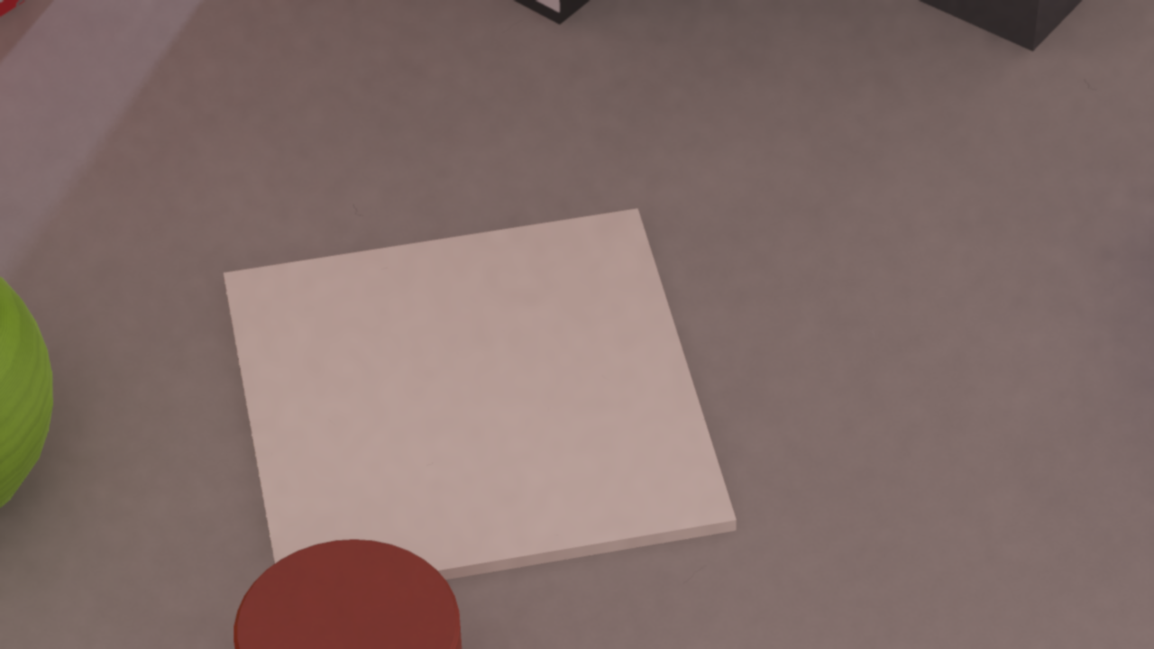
**Question:** Which one is more in the foreground, the spot at pixel (901, 39) or the spot at pixel (439, 632)?
**Answer:** the spot at pixel (439, 632)

**Question:** Give the depth of the tile at pixel (477, 398) relative to the camera.
**Answer:** about 74.4 cm

**Question:** Find the distance between the spot at pixel (553, 262) and the camera.
**Answer:** about 77.5 cm

**Question:** how far away is the spot at pixel (272, 531) from the camera in this shot
**Answer:** about 71.6 cm

**Question:** Which has the larger depth value, the spot at pixel (20, 361) or the spot at pixel (285, 176)?
**Answer:** the spot at pixel (285, 176)

